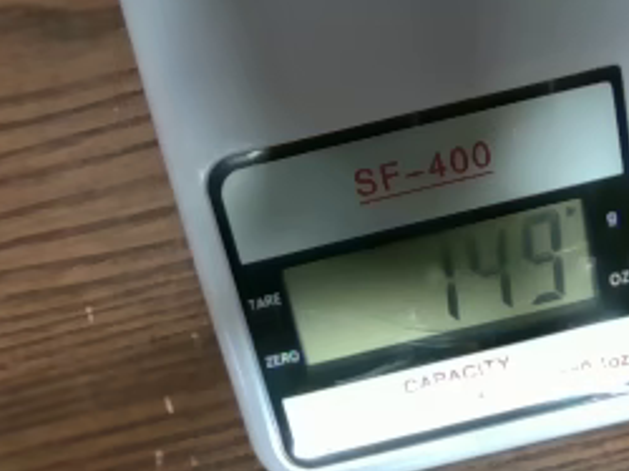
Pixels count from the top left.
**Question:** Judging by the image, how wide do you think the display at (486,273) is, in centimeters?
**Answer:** 1.7 cm

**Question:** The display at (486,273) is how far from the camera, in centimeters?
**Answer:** 13.9 cm

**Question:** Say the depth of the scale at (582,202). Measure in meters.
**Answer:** 0.137 m

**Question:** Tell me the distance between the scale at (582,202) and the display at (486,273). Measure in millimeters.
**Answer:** 20 mm

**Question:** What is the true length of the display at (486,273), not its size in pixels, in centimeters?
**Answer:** 5.1 cm

